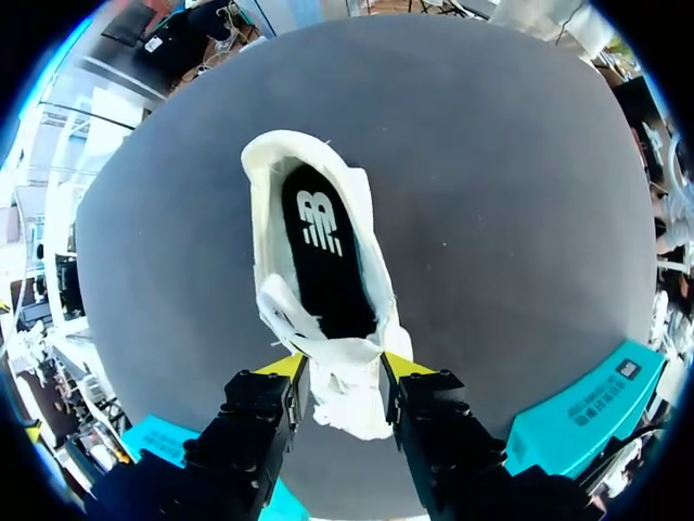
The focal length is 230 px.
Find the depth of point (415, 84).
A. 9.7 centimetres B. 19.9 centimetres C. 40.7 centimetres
B.
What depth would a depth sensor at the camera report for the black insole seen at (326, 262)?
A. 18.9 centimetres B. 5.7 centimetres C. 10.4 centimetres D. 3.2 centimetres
A.
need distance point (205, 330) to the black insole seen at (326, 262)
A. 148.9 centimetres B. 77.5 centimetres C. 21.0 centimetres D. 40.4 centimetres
C.
